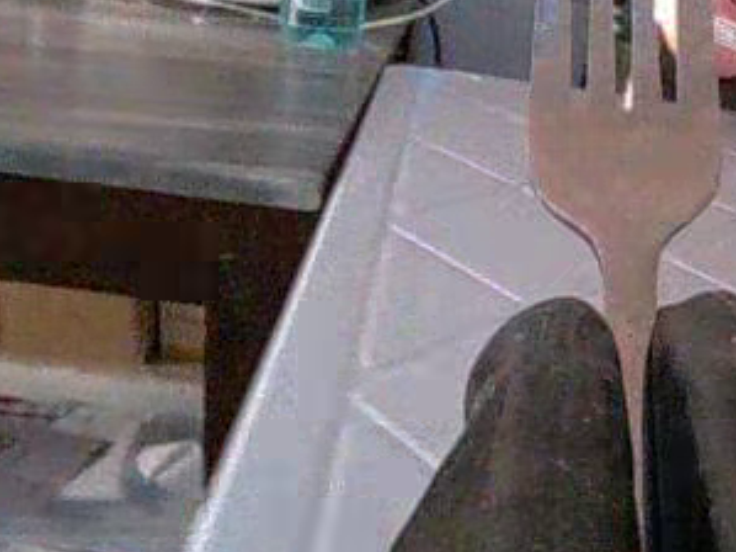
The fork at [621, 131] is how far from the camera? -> 11.9 cm
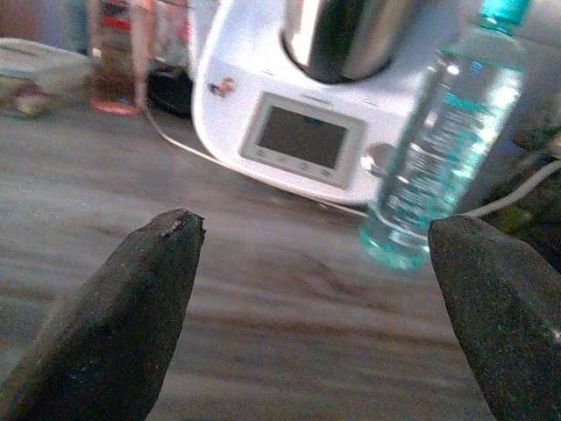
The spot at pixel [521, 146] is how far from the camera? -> 57.1 cm
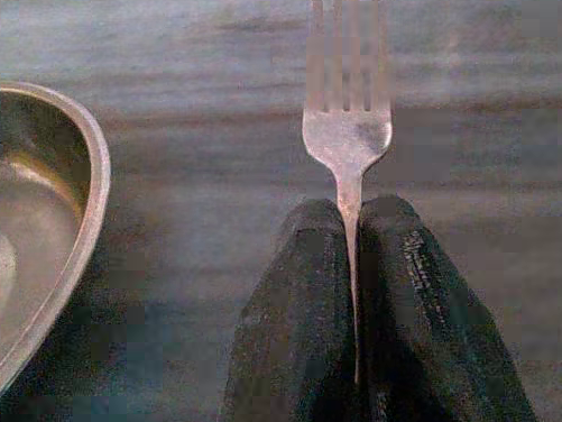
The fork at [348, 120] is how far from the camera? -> 12.6 cm
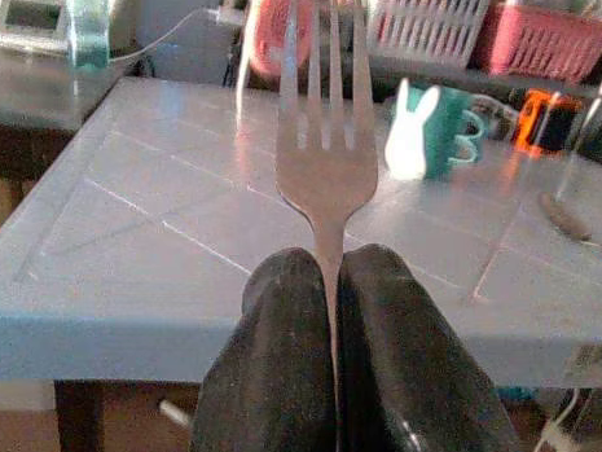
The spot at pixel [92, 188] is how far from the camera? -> 43.0 cm
